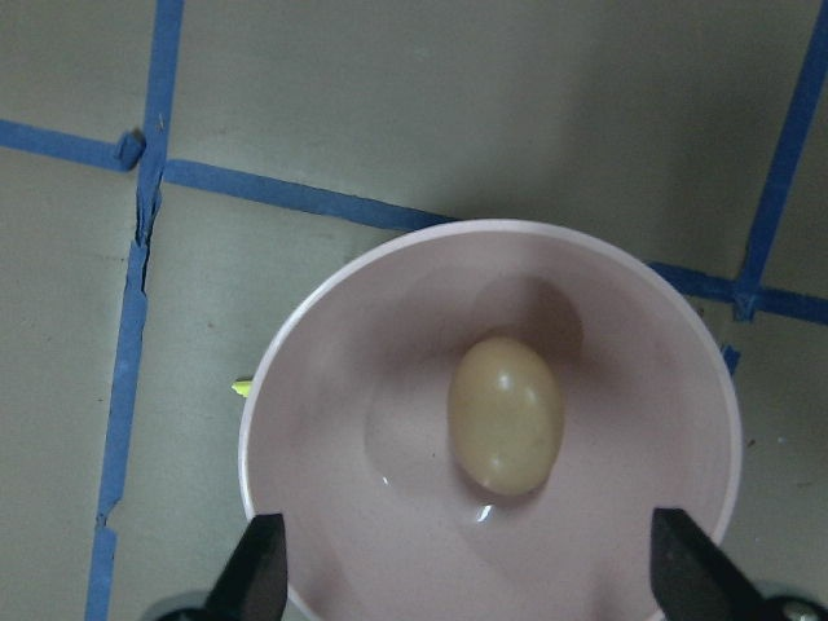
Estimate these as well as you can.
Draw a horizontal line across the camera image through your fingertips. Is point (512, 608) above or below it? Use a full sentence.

Point (512, 608) appears below the fingertips in the camera image.

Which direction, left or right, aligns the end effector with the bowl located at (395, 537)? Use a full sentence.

Relative to the end effector, the bowl located at (395, 537) falls on the left.

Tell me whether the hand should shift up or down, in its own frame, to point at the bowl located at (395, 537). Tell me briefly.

It's down.

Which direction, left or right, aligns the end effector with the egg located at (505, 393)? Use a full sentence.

Relative to the end effector, the egg located at (505, 393) falls on the right.

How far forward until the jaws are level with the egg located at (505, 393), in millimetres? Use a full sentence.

Looking down the gripper's axis, the fingertips are behind the egg located at (505, 393) by 54mm.

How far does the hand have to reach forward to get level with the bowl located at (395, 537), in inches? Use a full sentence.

The forward distance from the fingertips along the gripper's pointing direction to the bowl located at (395, 537) is 2.8in.

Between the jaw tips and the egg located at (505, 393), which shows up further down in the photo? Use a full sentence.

In the photo, the jaw tips appear further down.

